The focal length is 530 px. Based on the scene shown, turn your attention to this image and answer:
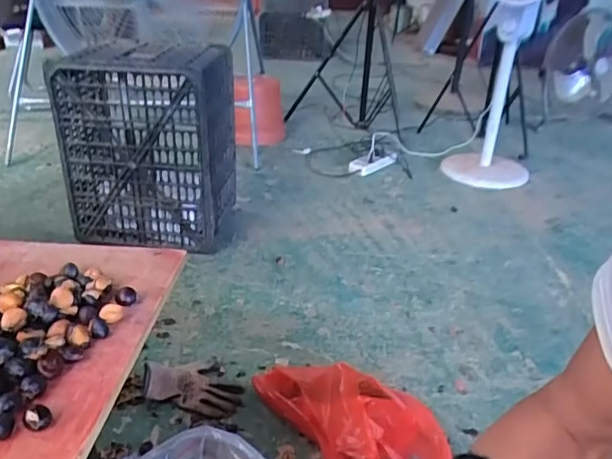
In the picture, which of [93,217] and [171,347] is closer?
[171,347]

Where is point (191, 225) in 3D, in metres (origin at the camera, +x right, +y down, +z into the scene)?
(-0.304, -0.010, 1.390)

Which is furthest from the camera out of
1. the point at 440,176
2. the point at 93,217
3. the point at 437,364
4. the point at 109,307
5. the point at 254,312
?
the point at 440,176

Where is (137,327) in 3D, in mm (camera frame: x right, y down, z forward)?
(-165, 96, 509)

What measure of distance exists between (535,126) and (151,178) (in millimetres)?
1978

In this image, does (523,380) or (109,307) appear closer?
(109,307)

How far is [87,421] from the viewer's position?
1.319 ft

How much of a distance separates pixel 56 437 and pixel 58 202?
1.436 meters

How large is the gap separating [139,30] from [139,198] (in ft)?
3.474

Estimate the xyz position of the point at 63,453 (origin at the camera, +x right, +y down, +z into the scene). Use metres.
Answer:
(-0.176, 0.163, 0.374)

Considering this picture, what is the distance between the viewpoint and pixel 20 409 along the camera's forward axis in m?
0.409

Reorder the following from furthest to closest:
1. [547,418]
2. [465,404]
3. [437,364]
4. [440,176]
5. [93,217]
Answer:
[440,176], [93,217], [437,364], [465,404], [547,418]

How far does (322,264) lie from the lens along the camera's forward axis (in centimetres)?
134.4

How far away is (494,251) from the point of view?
4.943ft

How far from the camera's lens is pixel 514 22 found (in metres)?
1.818

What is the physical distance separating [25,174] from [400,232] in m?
1.383

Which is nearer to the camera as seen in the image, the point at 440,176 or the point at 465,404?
the point at 465,404

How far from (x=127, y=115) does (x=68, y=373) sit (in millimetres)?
945

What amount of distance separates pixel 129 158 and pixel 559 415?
1177 mm

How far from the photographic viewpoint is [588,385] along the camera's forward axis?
362 millimetres

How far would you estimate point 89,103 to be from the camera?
1.276m

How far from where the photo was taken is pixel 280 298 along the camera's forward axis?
124.9 cm

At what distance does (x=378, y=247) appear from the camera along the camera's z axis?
147.3cm
